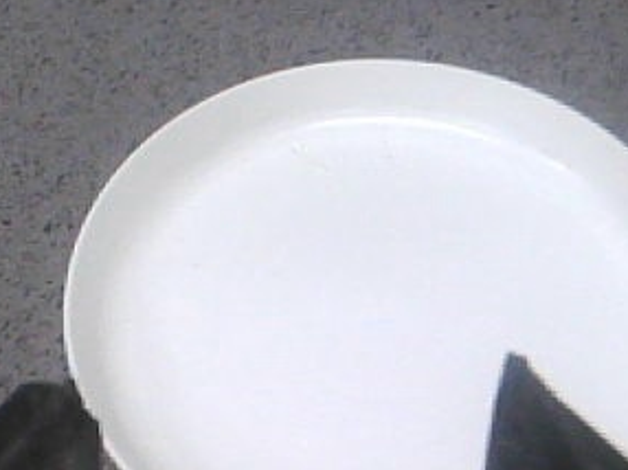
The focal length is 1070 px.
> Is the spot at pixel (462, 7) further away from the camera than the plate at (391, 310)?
Yes.
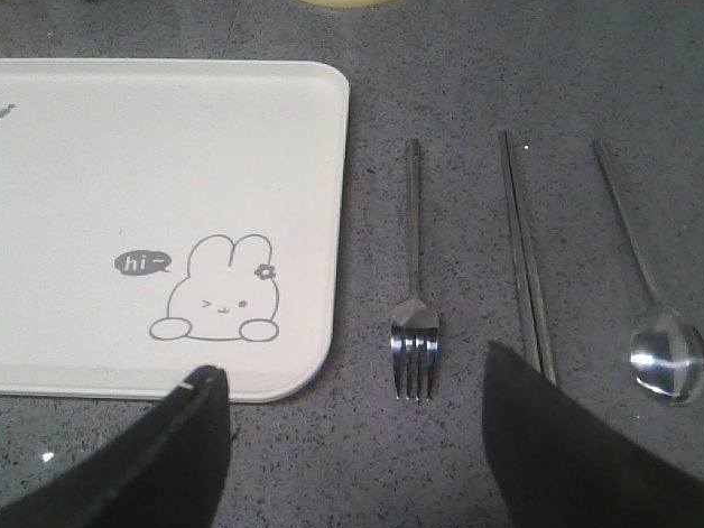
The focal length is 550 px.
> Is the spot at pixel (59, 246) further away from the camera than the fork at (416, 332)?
Yes.
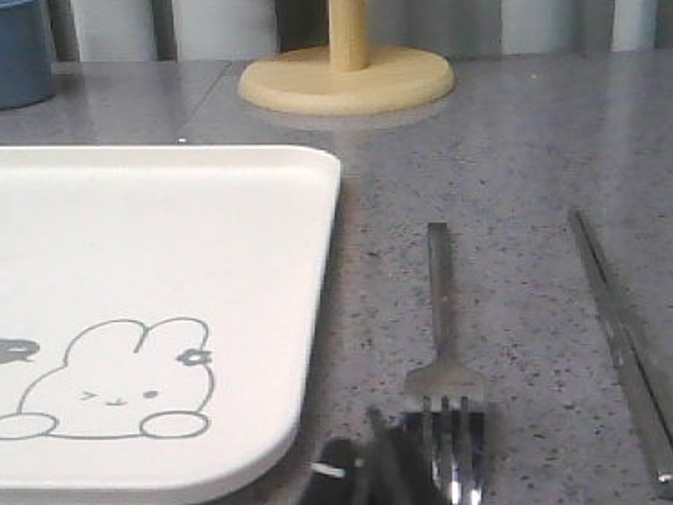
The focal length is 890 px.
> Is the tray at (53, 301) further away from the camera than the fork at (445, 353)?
Yes.
